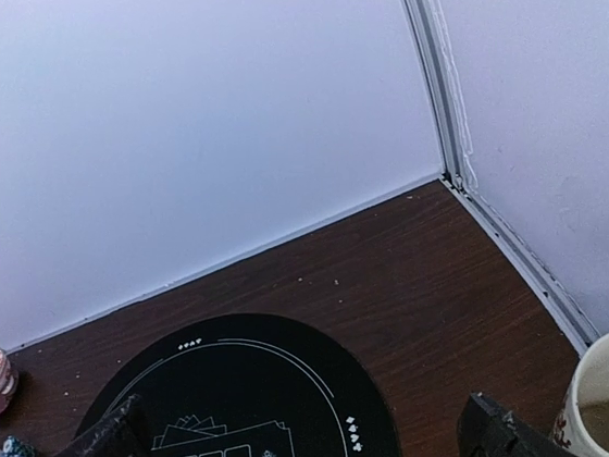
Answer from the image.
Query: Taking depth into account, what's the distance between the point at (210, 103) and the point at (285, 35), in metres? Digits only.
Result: 0.145
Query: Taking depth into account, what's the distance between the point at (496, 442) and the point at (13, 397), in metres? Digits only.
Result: 0.881
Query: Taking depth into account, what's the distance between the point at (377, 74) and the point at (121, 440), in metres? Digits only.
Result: 0.543
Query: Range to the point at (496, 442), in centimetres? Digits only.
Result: 7.2
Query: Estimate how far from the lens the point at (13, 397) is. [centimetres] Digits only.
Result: 55.8
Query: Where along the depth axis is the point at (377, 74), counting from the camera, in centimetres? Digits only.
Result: 51.1
